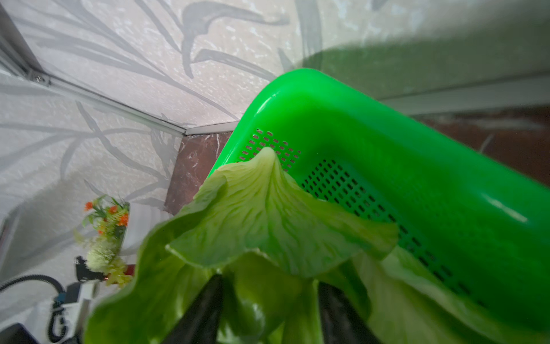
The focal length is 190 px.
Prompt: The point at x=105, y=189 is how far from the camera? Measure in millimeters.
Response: 630 millimeters.

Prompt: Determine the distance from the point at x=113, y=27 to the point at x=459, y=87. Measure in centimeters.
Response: 38.6 centimeters.

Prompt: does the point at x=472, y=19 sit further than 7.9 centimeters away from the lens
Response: Yes.

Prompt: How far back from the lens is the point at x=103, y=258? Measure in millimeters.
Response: 424 millimeters.

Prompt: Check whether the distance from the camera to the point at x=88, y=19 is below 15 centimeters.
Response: No.

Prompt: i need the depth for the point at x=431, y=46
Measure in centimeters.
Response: 14.6 centimeters.

